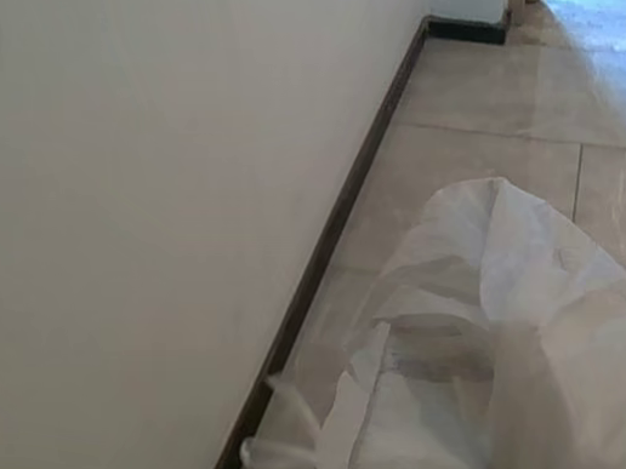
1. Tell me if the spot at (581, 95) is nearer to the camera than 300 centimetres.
yep
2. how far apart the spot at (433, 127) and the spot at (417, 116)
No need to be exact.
about 5 centimetres
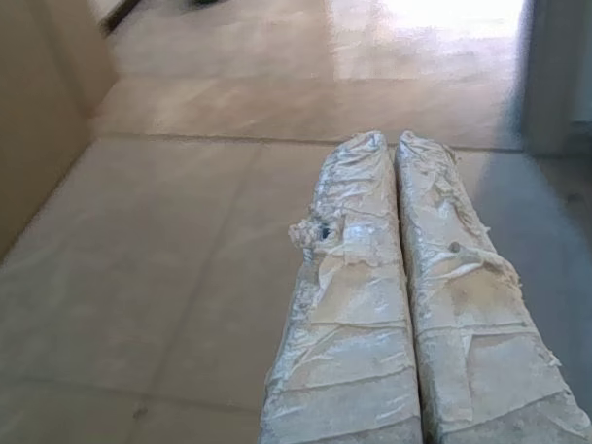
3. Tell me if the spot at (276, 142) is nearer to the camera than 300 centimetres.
yep
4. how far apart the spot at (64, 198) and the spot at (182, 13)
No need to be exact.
about 82 centimetres
